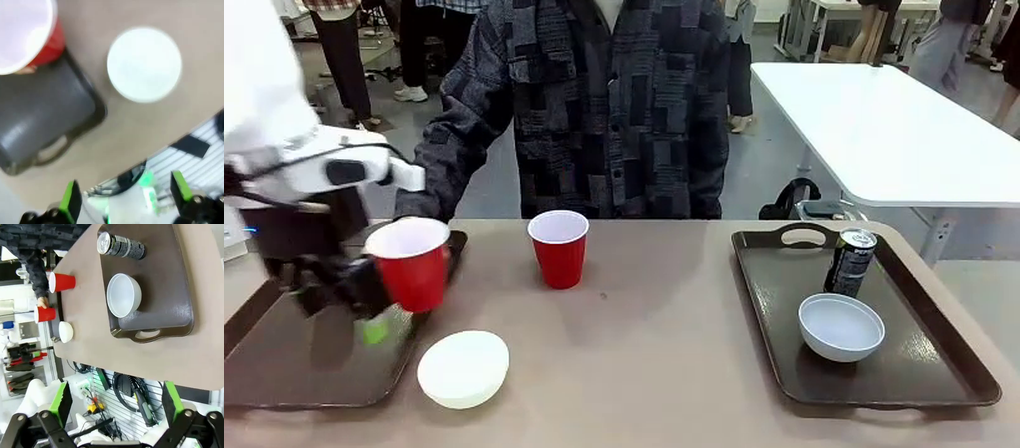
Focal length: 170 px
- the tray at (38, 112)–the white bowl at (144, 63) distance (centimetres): 21.1
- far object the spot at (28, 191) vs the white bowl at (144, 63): spot at (28, 191)
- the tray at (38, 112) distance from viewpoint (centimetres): 30.3
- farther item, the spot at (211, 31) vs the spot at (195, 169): spot at (195, 169)
